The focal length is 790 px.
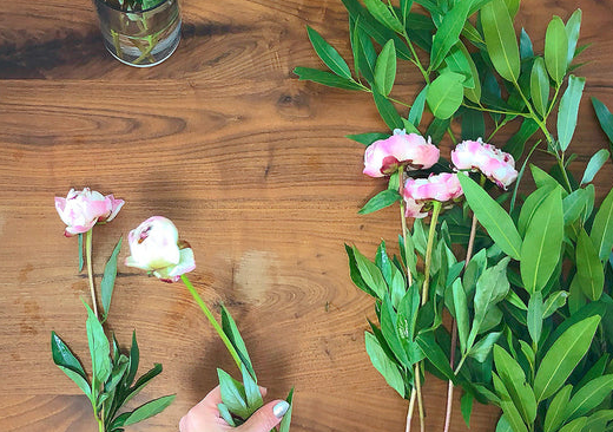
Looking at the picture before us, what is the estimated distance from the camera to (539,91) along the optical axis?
40.5 inches

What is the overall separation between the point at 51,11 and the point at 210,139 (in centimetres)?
29

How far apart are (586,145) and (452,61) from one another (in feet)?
0.74

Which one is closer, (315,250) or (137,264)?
(137,264)

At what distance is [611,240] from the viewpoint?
38.9 inches

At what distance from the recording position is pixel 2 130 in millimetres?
1043

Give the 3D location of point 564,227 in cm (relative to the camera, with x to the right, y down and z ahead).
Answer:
(29, 1, 94)

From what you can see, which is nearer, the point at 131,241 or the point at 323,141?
the point at 131,241

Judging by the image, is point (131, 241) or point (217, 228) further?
point (217, 228)

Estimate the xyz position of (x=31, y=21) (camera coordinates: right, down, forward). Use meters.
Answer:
(-0.38, -0.27, 1.07)

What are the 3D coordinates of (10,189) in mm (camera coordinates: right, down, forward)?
(-397, -36, 1032)

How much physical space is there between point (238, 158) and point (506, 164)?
0.34 m

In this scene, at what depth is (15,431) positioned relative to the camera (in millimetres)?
996

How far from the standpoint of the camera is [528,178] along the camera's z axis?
1.08m

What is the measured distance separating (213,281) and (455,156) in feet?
1.13

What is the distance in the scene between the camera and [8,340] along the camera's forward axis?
101 centimetres

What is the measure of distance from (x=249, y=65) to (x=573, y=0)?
0.46m

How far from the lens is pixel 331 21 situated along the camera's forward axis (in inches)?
43.5

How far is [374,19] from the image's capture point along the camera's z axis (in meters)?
1.08

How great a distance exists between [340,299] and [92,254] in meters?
0.33

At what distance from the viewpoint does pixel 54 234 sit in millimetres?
1029
